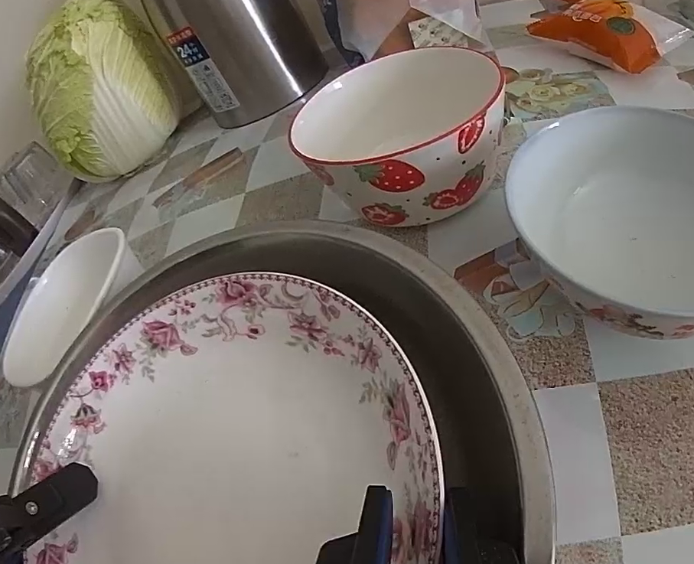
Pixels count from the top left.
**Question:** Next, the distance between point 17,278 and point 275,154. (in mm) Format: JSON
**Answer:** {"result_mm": 382}

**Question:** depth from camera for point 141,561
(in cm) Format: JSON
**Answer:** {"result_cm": 15.5}

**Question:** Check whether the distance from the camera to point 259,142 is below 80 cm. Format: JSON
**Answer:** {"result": true}

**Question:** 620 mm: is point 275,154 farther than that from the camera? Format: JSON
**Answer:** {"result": false}

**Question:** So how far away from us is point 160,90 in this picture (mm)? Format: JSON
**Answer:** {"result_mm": 440}

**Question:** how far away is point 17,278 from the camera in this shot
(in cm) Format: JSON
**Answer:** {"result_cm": 48.3}

